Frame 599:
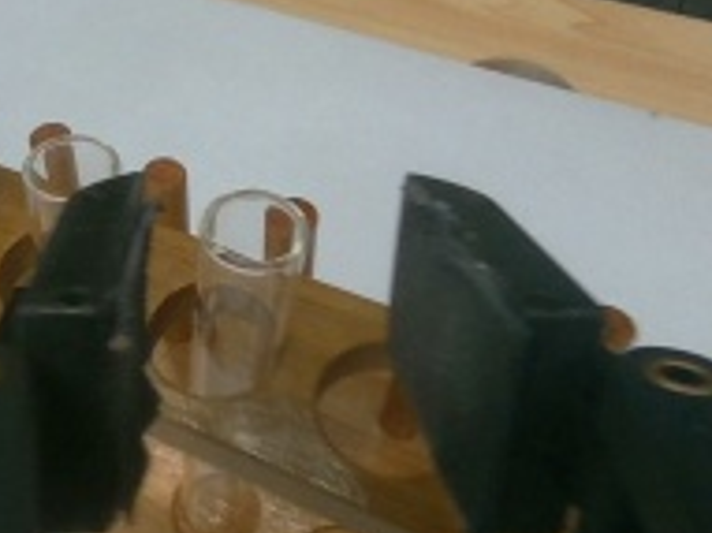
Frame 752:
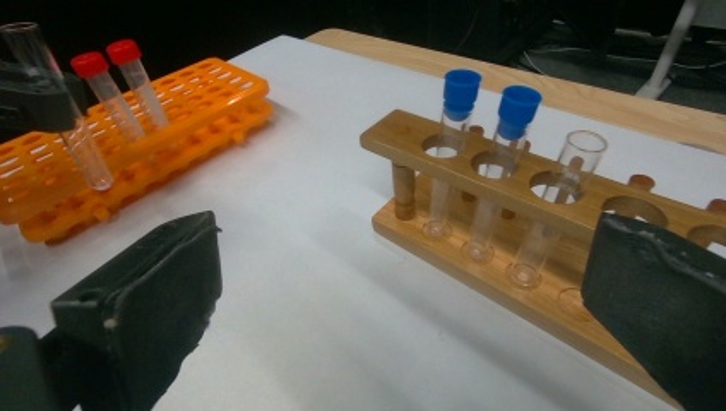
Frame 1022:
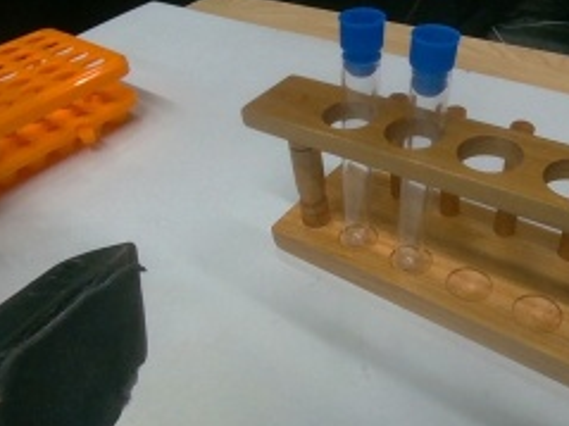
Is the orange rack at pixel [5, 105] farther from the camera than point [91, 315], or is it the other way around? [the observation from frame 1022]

the orange rack at pixel [5, 105]

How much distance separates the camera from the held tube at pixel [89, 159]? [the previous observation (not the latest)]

about 22.3 centimeters

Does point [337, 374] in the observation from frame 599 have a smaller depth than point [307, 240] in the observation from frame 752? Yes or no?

yes

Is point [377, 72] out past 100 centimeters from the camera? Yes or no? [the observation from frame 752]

no

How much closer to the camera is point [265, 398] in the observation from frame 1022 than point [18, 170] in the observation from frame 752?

9.3 centimeters

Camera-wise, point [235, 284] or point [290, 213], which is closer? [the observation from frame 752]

point [235, 284]

